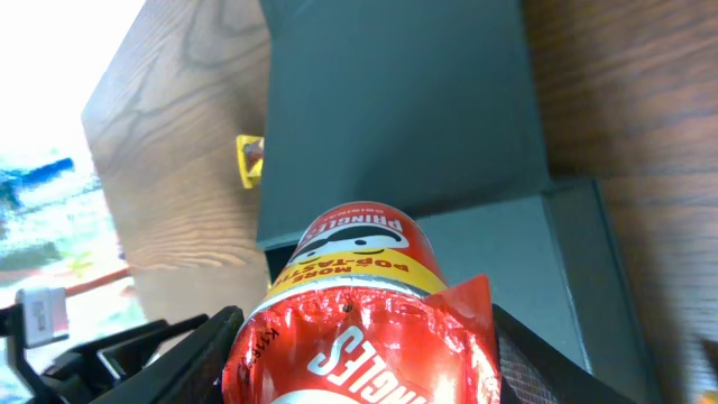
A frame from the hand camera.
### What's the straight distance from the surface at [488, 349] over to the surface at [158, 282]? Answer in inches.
28.7 inches

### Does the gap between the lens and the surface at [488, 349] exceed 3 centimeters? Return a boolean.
true

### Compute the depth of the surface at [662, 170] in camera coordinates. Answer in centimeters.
16.5 centimeters

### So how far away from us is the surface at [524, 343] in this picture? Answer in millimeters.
71 millimeters

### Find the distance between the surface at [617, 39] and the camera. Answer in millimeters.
164 millimeters

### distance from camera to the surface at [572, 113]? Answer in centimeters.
18.3 centimeters

